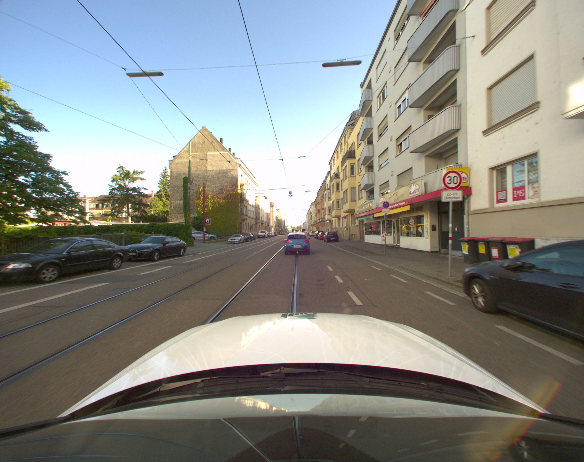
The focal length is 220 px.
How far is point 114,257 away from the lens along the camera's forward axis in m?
10.1

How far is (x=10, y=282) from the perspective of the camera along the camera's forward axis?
278 inches

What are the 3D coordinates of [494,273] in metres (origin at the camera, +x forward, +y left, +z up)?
(3.86, -3.51, -0.76)

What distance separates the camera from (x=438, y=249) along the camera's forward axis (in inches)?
495

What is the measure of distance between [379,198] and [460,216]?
6950 millimetres

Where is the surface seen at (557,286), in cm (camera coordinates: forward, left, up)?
(286, -342, -73)

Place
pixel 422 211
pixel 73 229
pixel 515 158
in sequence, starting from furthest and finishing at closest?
1. pixel 73 229
2. pixel 422 211
3. pixel 515 158

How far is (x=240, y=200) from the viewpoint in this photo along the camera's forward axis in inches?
1845

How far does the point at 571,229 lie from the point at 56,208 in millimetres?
21281

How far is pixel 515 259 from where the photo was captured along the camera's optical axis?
11.6 ft

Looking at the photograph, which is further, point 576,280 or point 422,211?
point 422,211

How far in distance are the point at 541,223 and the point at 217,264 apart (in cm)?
1245

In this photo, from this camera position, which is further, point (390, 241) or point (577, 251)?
point (390, 241)

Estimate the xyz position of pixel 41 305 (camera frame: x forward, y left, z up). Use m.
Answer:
(5.00, 5.83, -1.70)

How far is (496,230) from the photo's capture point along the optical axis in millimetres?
8337

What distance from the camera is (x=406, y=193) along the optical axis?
13.1 meters

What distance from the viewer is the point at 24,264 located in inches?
268

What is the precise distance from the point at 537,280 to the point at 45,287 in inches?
468

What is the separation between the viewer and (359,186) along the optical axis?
27295 mm

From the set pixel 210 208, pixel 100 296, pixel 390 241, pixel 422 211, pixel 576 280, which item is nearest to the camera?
pixel 576 280

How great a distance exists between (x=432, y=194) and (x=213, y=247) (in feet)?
72.1

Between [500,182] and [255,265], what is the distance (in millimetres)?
10923

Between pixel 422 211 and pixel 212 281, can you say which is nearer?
pixel 212 281
